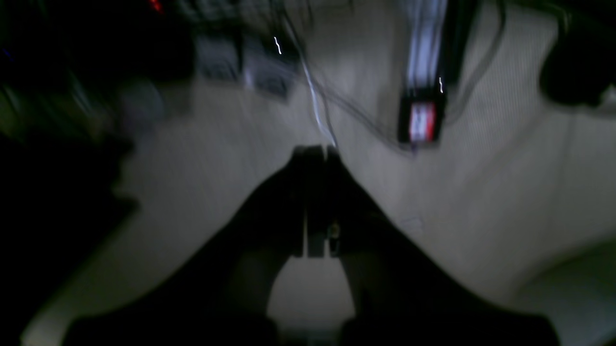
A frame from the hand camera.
> Distance of the surface at (231, 278) from the lens, in mm?
The surface at (231, 278) sits about 59mm away.
